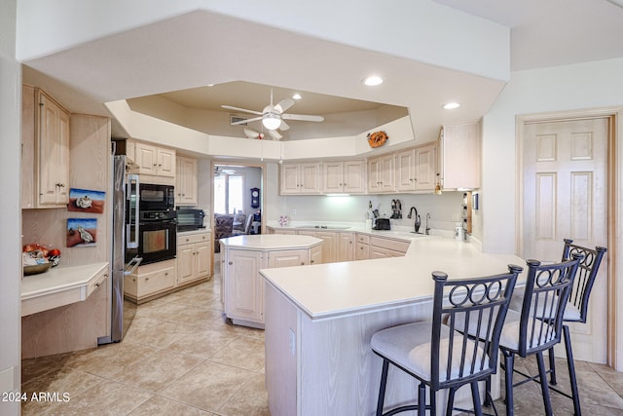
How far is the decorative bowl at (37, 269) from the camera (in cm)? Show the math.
Edge pixels: (22, 271), (51, 267)
Actual size ~ 22.3 cm
Apparent size = sqrt((51 - 22)**2 + (271 - 267)**2) = 29 px
Focal length ~ 290 px
Distance = focal length * actual size / apparent size = 290 * 22.3 / 29 = 223.0 cm
